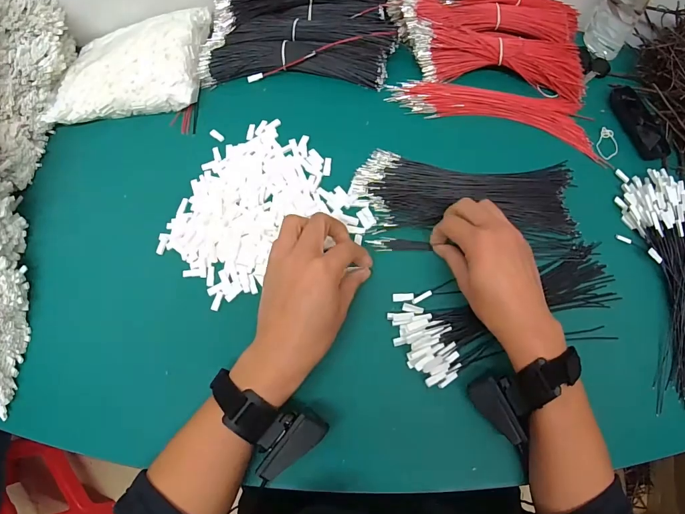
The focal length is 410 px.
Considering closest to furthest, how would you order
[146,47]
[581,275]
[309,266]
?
[309,266] < [581,275] < [146,47]

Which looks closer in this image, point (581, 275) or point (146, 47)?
point (581, 275)

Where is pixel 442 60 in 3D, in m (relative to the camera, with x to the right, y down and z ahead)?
(0.123, -0.234, 0.443)

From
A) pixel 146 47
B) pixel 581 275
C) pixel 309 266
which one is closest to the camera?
pixel 309 266

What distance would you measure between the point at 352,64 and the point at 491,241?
10.76 inches

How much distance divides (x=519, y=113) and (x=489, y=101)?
0.040m

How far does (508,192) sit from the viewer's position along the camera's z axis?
40.4 centimetres

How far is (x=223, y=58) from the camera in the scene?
1.471ft

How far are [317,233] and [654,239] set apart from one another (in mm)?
382

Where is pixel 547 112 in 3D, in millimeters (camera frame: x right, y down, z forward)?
(248, -174, 429)

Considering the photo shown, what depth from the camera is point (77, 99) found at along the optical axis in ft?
1.424

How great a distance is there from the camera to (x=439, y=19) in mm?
430

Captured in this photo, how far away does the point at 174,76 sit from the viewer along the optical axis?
427 mm

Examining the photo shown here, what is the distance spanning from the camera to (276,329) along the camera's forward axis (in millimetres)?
314

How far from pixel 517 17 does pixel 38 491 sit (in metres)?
1.849

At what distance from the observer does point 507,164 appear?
425 millimetres

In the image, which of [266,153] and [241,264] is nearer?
[241,264]

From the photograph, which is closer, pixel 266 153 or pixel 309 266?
pixel 309 266

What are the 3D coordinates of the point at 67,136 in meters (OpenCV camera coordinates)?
(-0.375, -0.174, 0.460)

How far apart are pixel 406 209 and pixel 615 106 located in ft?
1.137

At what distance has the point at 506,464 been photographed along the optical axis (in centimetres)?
33.0

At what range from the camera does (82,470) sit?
92.0 cm

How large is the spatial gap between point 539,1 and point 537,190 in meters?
0.284
